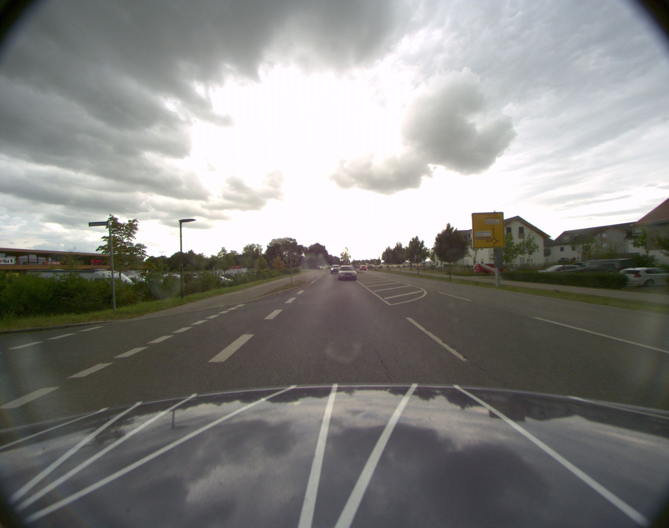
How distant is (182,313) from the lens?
935cm

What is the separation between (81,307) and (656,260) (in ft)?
163

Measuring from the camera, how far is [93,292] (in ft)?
37.1

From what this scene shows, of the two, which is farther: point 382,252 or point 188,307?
point 382,252

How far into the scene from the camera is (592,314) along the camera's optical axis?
7283mm

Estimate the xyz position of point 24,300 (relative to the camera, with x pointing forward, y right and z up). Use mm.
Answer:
(9852, -13066, -1428)

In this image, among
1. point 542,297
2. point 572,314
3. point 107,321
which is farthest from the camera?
point 542,297

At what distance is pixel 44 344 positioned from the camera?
19.6 feet

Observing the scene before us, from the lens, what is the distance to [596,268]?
27226 millimetres

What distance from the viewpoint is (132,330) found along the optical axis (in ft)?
22.8

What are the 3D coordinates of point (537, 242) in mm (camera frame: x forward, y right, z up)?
(43440, 37228, 4443)

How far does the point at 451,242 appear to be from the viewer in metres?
28.0

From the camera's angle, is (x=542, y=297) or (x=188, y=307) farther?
(x=542, y=297)

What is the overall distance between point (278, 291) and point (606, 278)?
917 inches

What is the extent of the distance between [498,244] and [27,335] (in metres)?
24.9

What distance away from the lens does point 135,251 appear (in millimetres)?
13718

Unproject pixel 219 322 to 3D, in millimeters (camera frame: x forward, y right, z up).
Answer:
(7085, -3514, -1694)

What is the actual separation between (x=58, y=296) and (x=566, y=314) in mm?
20520

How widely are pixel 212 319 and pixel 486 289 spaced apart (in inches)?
613

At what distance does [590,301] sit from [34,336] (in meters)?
21.8

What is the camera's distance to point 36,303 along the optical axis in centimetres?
1029

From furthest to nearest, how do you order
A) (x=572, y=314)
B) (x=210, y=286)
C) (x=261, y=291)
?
(x=210, y=286) > (x=261, y=291) > (x=572, y=314)

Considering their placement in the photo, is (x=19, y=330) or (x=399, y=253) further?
(x=399, y=253)
